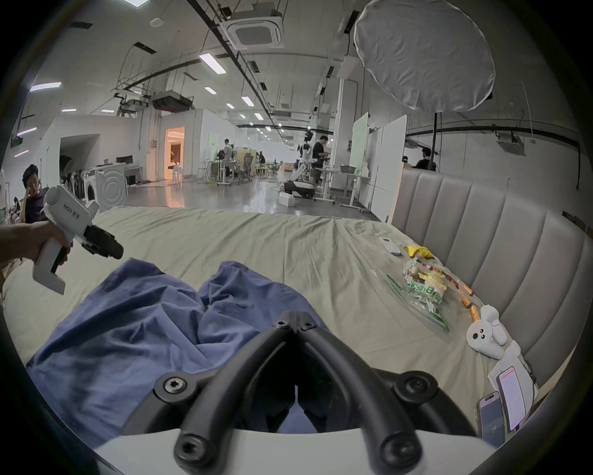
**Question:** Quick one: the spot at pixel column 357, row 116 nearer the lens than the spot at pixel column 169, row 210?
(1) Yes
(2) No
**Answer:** 2

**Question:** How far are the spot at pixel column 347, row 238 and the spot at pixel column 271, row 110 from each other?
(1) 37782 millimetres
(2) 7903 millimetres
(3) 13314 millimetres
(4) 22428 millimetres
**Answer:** 2

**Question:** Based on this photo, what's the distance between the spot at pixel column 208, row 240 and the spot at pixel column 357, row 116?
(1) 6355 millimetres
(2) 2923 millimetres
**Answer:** 1

